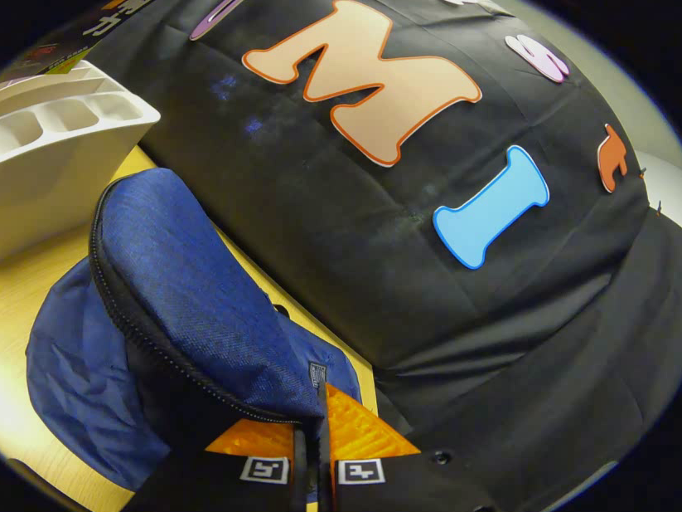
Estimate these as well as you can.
Depth comparison of the spot at pixel x=306, y=97 and the spot at pixel x=405, y=264: the farther is the spot at pixel x=405, y=264.
The spot at pixel x=538, y=310 lies at roughly 0.54 m from the camera.
The 3D distance between the spot at pixel x=310, y=145 and the spot at pixel x=306, y=97 comes to 0.11 m.
The range from the camera to the spot at pixel x=453, y=196 is 0.46 m.
In the comparison between the spot at pixel x=501, y=140 and the spot at pixel x=428, y=394, the closer to the camera is the spot at pixel x=501, y=140.
